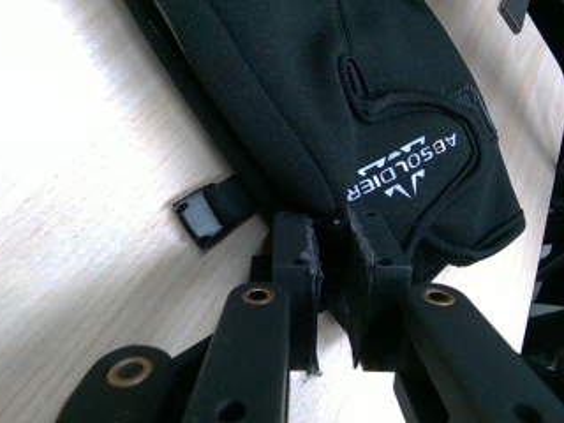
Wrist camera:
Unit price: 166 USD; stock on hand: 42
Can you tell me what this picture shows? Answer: A black gripper is closing on a black fabric item, which looks like a glove, lying on a pale wood-grain surface.
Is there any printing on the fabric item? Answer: Yes, there is
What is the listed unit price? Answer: The listed unit price is 166 USD.
What's the 3D distance pixel (x=348, y=129) to the white lettering at (x=406, y=166)? I need it in mm. A rough figure will do. Leave out the unit. Answer: 20
Work out which of pixel (x=346, y=356) and pixel (x=94, y=150) is closer to the camera. Answer: pixel (x=94, y=150)
is pixel (x=520, y=333) more distant from the lens than the point at (x=332, y=226) Answer: Yes.
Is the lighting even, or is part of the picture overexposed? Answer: Overexposed at upper left
